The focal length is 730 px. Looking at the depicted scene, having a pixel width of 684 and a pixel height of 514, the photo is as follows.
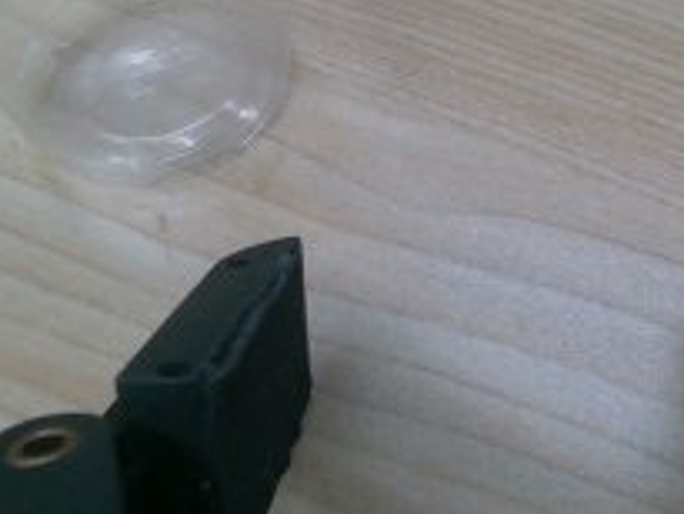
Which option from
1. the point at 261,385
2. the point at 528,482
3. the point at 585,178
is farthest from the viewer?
the point at 585,178

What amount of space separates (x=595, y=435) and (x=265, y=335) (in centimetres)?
5.2

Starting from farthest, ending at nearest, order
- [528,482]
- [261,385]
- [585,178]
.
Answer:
[585,178] > [528,482] > [261,385]

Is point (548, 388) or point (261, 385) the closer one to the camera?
point (261, 385)

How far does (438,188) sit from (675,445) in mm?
55

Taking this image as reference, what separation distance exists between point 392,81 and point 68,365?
0.072 m

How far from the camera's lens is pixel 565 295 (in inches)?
4.31

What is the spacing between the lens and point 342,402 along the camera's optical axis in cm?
10.6

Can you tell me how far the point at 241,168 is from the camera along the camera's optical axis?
12.9 cm

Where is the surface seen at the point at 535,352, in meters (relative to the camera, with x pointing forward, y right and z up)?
(0.106, 0.029, -0.014)

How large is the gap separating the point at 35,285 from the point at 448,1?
0.299 ft

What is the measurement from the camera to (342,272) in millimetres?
117

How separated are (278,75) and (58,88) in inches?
1.43

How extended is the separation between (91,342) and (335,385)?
0.124ft

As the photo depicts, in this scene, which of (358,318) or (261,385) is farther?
(358,318)

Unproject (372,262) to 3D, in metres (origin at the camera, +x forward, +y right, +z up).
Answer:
(0.117, 0.005, -0.001)

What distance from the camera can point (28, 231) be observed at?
0.421 feet

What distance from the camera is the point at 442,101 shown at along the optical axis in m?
0.131

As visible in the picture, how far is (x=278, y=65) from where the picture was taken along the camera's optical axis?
0.137 m

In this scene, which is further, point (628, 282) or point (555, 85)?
point (555, 85)

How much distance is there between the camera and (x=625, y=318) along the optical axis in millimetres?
106

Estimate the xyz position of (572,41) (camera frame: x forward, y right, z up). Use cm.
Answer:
(13.5, 4.5, 4.2)

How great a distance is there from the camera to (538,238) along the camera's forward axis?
0.115m
